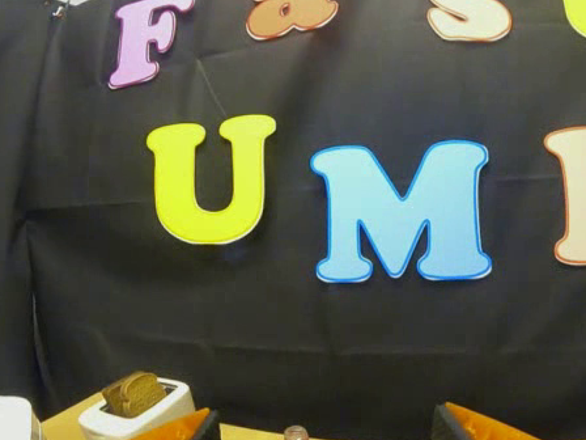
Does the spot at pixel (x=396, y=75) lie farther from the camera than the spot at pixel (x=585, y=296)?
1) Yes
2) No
1) Yes
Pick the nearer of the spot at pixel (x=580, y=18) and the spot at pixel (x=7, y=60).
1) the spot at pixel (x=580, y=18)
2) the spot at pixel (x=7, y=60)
1) the spot at pixel (x=580, y=18)
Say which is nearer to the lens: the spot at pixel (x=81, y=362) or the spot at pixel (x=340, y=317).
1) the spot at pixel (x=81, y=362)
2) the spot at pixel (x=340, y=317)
2) the spot at pixel (x=340, y=317)
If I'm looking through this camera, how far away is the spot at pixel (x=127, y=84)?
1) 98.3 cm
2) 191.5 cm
1) 98.3 cm
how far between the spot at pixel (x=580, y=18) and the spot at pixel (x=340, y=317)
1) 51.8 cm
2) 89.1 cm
2) 89.1 cm
